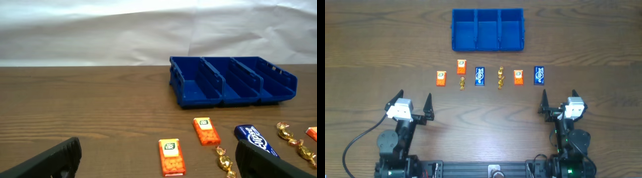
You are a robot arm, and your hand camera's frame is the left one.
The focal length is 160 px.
<question>How much does the wrist need to advance for the fingertips to be even with the orange box at (172, 157)?
1) 6.2 cm 2) 12.2 cm 3) 23.9 cm</question>
<answer>2</answer>
<question>Which way, and how far, should the hand shift sideways to be centered on the orange box at (172, 157)?
1) 2.2 cm to the left 2) 2.2 cm to the right</question>
<answer>2</answer>
<question>up or down in the picture so the gripper points at the orange box at (172, 157)
1) up 2) down</question>
<answer>2</answer>
